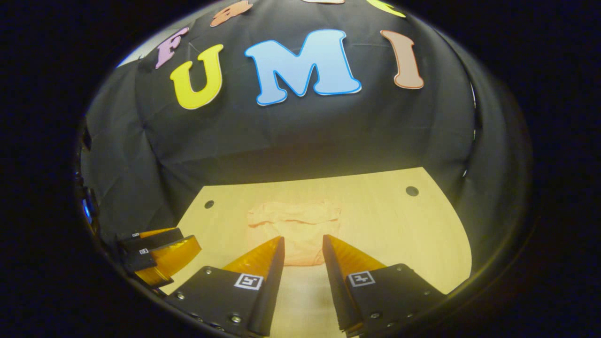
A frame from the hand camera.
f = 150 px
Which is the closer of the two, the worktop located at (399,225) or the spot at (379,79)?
the spot at (379,79)
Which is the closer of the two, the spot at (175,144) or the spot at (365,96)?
the spot at (365,96)
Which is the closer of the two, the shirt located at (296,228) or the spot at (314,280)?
the spot at (314,280)
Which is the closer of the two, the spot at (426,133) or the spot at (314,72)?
the spot at (314,72)
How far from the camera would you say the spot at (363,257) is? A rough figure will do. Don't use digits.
four inches
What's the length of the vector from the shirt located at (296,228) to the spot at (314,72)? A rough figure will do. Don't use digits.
fifteen inches
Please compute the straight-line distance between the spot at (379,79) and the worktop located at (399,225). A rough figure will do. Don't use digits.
fifteen inches
